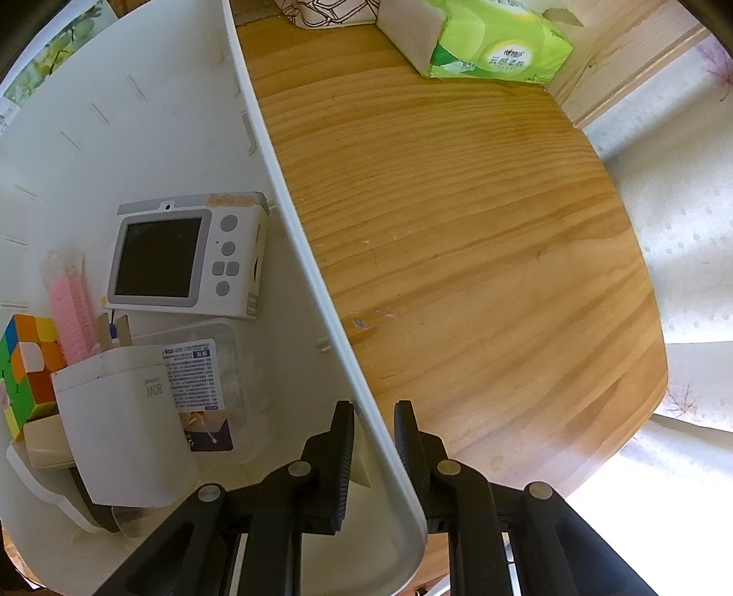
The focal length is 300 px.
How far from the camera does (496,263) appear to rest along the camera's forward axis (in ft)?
0.75

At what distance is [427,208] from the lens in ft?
0.75

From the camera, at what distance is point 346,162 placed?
226 mm

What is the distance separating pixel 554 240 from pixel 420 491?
0.853 feet

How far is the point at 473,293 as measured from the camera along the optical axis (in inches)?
8.81

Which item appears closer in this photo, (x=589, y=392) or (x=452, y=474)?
(x=452, y=474)

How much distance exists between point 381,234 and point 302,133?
4.49 inches

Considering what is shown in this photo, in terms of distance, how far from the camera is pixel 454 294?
22.2 centimetres

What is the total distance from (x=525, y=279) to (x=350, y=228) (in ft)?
0.49

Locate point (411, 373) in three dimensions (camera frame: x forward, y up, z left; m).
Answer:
(0.210, -0.054, -0.032)

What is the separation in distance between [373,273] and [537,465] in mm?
227

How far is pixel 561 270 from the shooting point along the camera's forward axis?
0.780 ft

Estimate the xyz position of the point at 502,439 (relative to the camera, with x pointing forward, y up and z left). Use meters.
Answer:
(0.212, -0.115, -0.114)

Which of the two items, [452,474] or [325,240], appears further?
[325,240]

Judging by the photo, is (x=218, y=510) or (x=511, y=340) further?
(x=511, y=340)

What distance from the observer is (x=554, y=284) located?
9.24 inches

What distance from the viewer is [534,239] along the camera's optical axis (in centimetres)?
23.8

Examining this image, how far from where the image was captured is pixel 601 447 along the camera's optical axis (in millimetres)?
223

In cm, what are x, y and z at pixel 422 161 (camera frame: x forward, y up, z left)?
(23.4, 11.6, -4.6)

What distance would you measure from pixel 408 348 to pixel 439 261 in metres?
0.07

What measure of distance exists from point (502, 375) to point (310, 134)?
254mm
